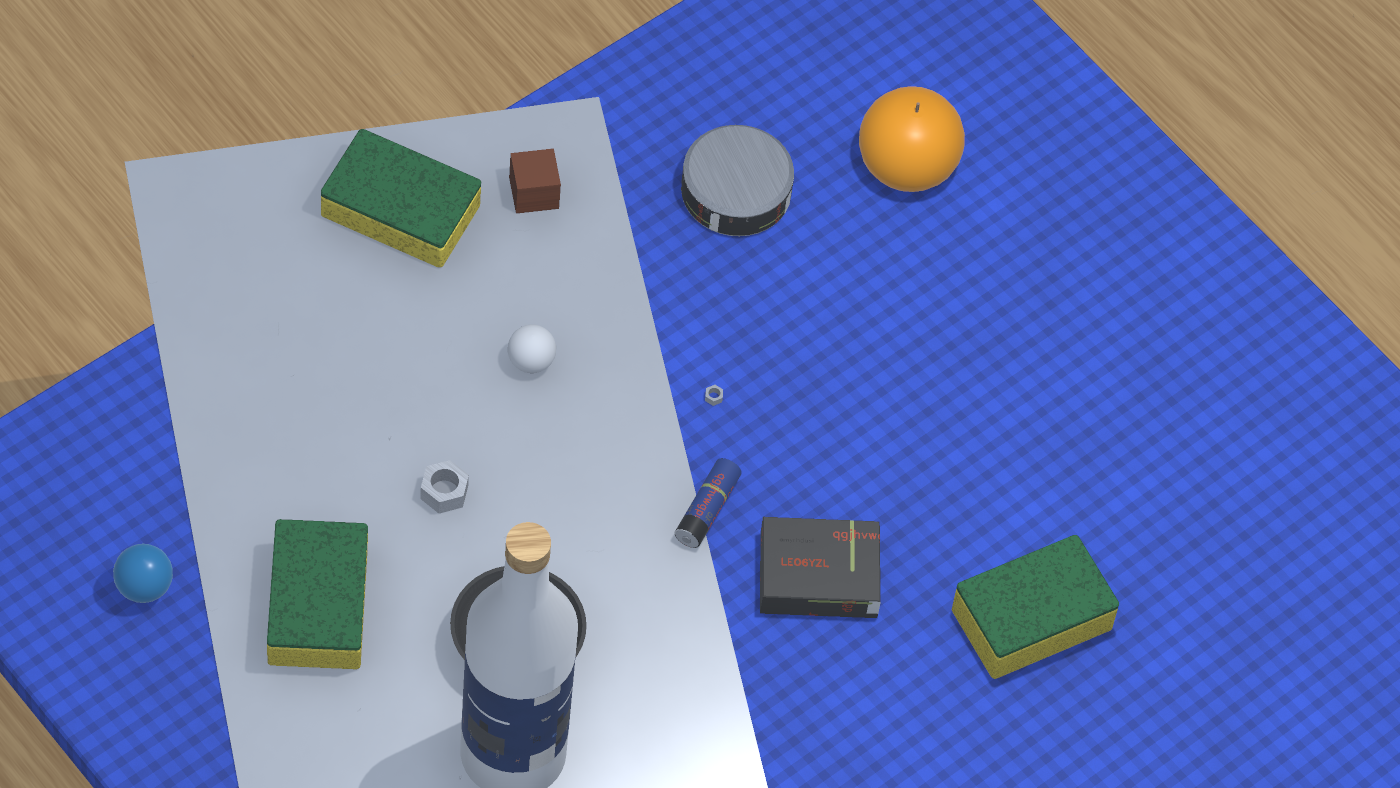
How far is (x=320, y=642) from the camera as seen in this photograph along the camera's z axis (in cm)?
348.1

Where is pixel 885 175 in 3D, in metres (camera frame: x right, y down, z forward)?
(0.142, -0.167, 3.725)

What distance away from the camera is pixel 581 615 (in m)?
3.514

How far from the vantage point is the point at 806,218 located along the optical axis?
12.284 ft

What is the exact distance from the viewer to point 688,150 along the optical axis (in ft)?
12.243

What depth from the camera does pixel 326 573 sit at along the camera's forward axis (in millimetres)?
3511

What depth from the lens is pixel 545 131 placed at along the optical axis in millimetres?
3769

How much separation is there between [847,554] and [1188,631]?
0.845ft

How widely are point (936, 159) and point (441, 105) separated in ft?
2.989

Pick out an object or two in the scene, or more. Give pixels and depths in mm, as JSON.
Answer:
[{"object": "cube", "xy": [534, 181], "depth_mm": 3703}, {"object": "box", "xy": [820, 567], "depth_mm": 3553}]

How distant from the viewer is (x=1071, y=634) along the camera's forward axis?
3540mm

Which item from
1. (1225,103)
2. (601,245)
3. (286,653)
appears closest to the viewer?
(286,653)

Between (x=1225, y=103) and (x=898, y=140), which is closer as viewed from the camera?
(x=898, y=140)

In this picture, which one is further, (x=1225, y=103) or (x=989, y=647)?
(x=1225, y=103)

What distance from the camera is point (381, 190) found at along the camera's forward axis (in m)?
3.689

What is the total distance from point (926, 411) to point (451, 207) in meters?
0.391

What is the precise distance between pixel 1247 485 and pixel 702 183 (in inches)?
18.60

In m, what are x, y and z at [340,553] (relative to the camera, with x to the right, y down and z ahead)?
(-0.260, 0.115, 3.521)
